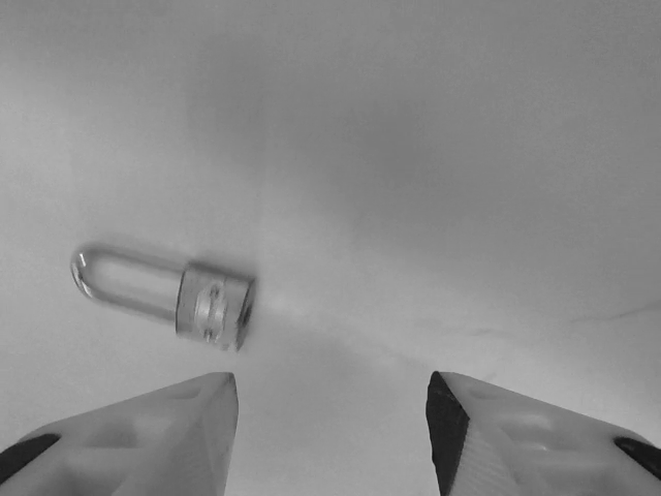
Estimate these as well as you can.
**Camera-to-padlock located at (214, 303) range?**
15.1 centimeters or so.

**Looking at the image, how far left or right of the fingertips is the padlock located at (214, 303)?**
Close to 4.4 centimeters to the left.

